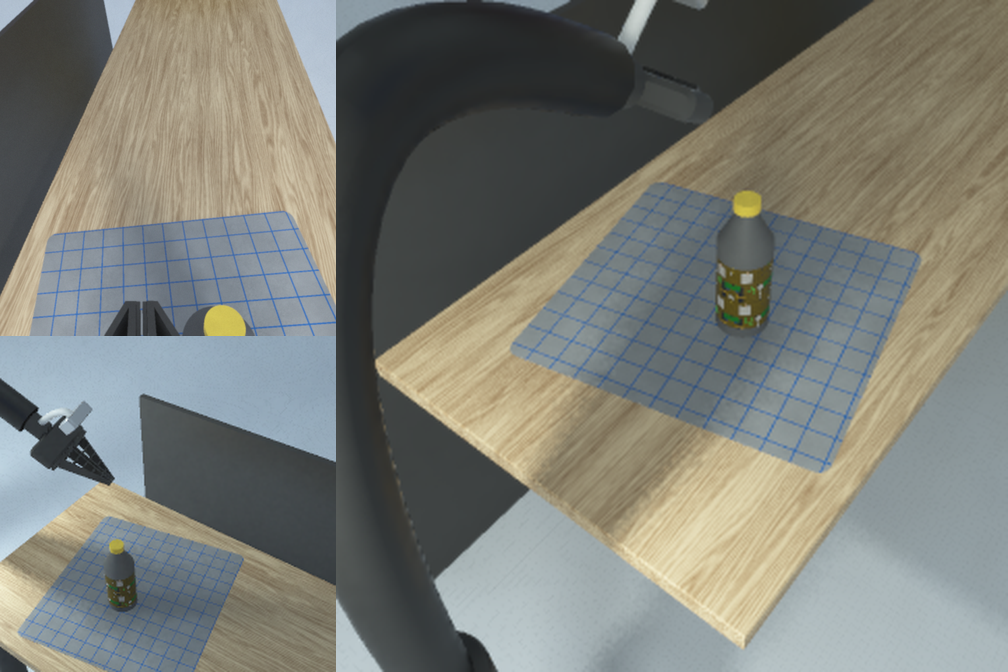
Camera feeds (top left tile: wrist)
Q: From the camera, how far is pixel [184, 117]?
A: Roughly 0.707 metres.
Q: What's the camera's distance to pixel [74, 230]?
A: 0.509 metres from the camera.
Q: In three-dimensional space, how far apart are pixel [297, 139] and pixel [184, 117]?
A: Best guess: 0.238 metres.
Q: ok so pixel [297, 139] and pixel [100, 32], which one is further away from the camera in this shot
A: That would be pixel [100, 32].
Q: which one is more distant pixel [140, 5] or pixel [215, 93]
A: I'd go with pixel [140, 5].
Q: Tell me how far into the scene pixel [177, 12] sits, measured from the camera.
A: Pixel [177, 12] sits about 1.148 metres away.
